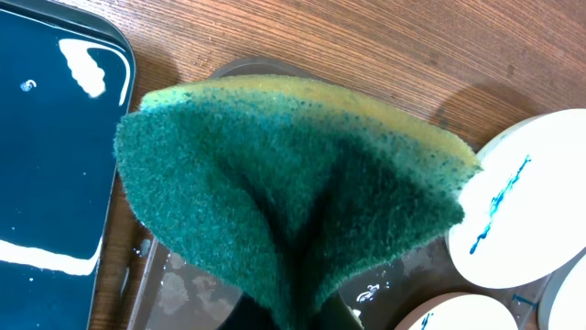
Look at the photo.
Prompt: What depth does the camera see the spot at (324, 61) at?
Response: Estimated at 226 mm.

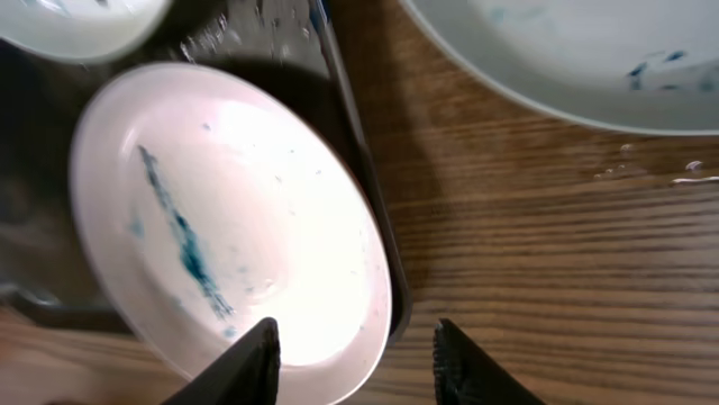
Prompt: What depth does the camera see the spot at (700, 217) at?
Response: Estimated at 123 mm.

